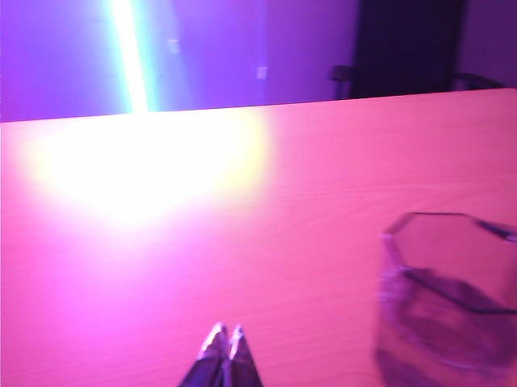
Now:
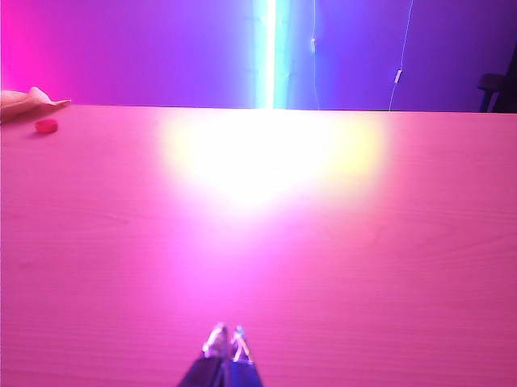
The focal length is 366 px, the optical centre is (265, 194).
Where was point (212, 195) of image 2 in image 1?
[46, 214]
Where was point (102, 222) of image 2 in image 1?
out of view
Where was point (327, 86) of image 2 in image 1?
[197, 87]
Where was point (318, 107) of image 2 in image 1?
[193, 107]
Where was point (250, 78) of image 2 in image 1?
[113, 83]
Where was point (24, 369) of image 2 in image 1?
out of view
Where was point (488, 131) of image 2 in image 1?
[325, 118]
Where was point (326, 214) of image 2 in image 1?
[175, 215]
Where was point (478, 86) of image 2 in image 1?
[330, 78]
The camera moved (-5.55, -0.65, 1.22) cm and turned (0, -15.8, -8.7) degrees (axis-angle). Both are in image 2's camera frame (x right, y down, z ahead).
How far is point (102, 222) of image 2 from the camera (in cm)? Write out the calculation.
Match in image 1: out of view, so can't triangulate
Depth ≈ 38.3 cm
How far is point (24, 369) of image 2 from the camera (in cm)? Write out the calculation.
Match in image 1: out of view, so can't triangulate
Depth ≈ 24.1 cm
